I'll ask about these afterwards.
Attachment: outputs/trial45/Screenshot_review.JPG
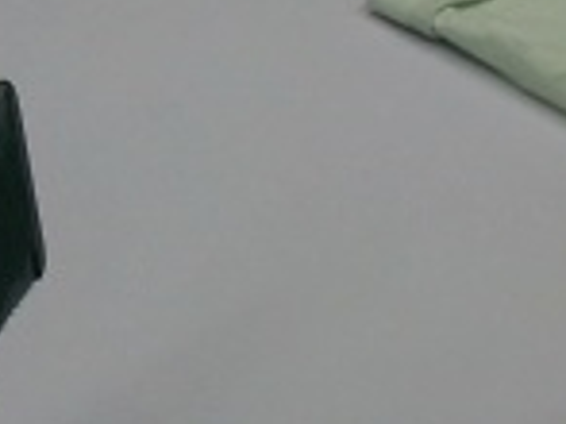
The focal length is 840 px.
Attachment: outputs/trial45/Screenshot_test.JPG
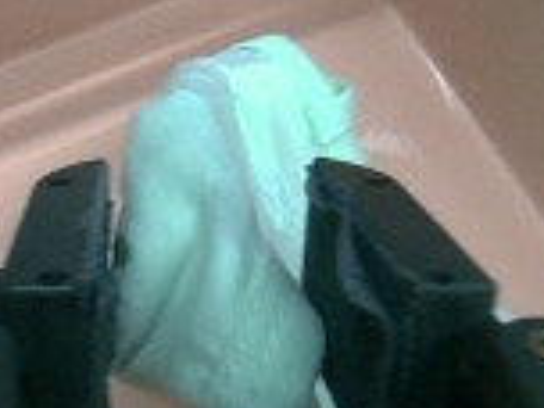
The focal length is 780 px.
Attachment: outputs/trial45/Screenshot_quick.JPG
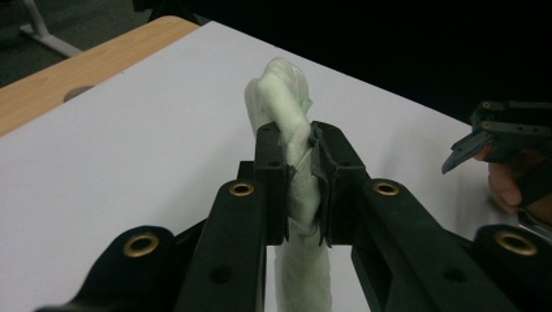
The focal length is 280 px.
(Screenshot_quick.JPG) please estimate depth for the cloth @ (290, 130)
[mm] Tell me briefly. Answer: 102mm or so.
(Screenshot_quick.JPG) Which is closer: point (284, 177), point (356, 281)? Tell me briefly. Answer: Point (284, 177) sits closer.
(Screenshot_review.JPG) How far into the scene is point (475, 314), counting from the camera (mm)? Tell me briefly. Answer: About 206mm.
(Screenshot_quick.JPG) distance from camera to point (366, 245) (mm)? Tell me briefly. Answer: Point (366, 245) sits about 77mm away.
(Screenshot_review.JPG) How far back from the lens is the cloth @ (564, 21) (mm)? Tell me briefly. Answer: Close to 303mm.
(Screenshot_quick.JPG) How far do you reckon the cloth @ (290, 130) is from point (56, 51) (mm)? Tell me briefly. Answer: Approximately 1784mm.
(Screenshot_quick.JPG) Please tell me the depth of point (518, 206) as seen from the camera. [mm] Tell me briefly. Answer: Estimated at 274mm.
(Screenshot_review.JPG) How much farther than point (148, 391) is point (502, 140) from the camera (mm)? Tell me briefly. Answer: About 79mm.
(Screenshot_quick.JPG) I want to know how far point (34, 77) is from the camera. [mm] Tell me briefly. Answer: The camera is 362mm from point (34, 77).
